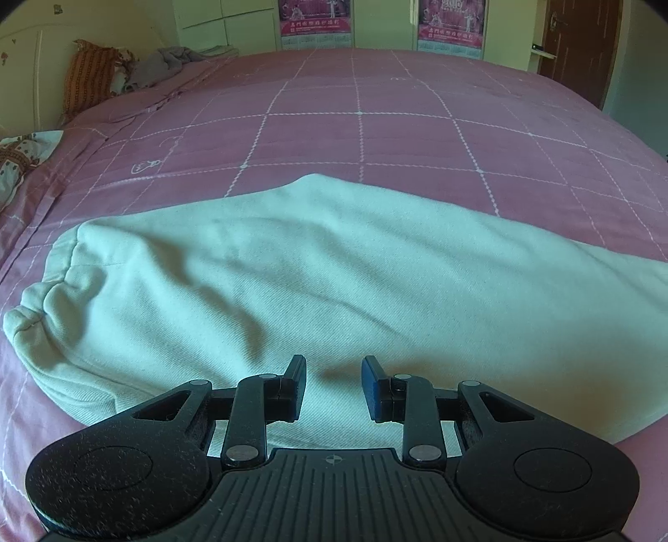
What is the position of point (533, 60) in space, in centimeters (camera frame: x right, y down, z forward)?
(151.6, -173.3, 150.3)

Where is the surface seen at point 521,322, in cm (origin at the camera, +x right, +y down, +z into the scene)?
(14.2, 2.5, 20.5)

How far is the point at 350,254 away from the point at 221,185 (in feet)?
0.675

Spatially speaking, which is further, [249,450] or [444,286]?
[444,286]

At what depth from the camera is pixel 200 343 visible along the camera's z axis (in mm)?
195

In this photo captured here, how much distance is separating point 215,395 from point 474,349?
0.169 metres

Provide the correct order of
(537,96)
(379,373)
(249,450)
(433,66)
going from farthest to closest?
(433,66) > (537,96) > (379,373) > (249,450)

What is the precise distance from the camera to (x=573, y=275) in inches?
8.93

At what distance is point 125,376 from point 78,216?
0.341 metres

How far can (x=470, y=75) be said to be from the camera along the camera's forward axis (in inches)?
28.36

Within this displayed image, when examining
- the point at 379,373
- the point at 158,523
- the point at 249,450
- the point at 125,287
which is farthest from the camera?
the point at 125,287

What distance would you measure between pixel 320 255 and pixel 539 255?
0.200 m

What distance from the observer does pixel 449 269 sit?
238 mm

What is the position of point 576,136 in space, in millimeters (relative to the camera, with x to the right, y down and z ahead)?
(506, -319, 441)

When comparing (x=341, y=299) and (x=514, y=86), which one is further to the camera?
(x=514, y=86)

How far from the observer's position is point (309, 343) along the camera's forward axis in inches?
7.94

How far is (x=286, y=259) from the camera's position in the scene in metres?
0.245

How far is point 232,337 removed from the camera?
19.5cm

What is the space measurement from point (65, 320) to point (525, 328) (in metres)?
0.373

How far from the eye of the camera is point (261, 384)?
0.097 m

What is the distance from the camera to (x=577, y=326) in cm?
19.6

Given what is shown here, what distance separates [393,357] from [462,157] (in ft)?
1.028
